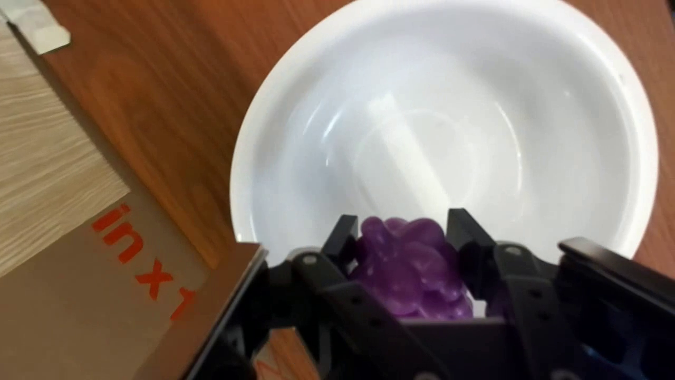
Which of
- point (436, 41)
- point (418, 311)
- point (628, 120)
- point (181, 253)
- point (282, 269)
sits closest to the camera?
point (282, 269)

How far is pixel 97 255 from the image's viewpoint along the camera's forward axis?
0.247 m

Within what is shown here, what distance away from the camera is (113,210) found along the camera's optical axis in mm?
265

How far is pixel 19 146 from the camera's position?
9.06 inches

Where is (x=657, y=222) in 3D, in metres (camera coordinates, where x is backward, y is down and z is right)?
(-0.268, 0.022, 0.219)

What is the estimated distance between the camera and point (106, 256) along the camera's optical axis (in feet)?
0.825

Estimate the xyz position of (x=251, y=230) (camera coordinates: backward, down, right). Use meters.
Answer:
(-0.215, 0.022, -0.049)

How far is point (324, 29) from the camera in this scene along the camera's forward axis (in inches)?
6.83

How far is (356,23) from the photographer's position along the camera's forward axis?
173 millimetres

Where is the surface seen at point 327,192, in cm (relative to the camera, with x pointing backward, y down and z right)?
(-26.6, 0.0, -0.9)

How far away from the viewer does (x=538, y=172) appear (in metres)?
0.242

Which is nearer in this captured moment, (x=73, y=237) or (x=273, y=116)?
(x=273, y=116)

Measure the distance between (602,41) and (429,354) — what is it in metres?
0.166

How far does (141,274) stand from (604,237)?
0.934ft

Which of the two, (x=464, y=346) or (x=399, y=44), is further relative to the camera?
(x=399, y=44)

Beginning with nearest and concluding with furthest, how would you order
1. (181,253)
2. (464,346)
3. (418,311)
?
(464,346) → (418,311) → (181,253)

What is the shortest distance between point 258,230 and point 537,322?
159 millimetres

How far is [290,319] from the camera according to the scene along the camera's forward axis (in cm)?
11.7

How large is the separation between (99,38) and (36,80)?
0.049 meters

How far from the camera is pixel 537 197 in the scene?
0.816ft

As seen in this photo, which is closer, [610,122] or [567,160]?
[610,122]

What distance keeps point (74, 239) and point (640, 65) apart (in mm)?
363

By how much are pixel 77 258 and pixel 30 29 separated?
15.0 cm
